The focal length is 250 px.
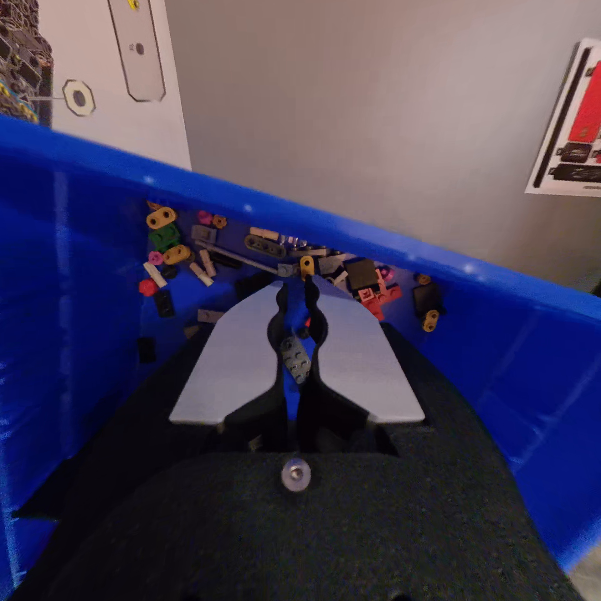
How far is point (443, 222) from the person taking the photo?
0.147m

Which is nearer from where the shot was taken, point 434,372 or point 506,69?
point 434,372

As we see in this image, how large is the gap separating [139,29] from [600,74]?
217mm

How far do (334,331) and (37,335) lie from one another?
0.108m

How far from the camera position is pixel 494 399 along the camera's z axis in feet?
0.401

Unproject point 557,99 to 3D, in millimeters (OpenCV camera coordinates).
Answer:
(129, -101, 126)

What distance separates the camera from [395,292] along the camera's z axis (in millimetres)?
155

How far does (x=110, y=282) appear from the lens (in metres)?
0.120

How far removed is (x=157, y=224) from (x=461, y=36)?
6.73 inches

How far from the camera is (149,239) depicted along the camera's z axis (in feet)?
0.456

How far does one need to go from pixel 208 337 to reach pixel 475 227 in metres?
0.159

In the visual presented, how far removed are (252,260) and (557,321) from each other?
0.143 metres

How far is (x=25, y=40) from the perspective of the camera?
0.107m

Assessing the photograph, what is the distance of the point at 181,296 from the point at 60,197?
7.6 centimetres

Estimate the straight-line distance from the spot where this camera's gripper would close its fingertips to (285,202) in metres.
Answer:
0.100

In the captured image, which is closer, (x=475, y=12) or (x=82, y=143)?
(x=82, y=143)

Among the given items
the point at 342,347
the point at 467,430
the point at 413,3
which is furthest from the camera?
the point at 413,3

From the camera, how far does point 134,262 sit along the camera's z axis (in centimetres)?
13.4

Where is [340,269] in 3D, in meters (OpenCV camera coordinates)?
(0.023, -0.018, 0.147)

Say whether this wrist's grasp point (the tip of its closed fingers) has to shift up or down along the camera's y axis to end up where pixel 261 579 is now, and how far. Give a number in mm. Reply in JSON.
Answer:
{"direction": "down", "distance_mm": 52}

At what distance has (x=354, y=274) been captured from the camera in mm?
146

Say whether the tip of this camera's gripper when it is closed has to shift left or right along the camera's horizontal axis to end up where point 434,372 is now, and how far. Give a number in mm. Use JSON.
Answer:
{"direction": "right", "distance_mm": 41}

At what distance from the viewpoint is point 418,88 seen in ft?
0.402

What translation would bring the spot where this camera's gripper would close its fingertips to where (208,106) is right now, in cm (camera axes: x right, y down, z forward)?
(-4.3, -8.4, -2.2)

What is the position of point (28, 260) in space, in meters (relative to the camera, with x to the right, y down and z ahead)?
(-0.088, -0.013, 0.081)

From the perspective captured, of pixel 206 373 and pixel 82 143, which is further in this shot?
pixel 206 373

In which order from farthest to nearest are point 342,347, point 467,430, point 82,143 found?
point 342,347
point 467,430
point 82,143
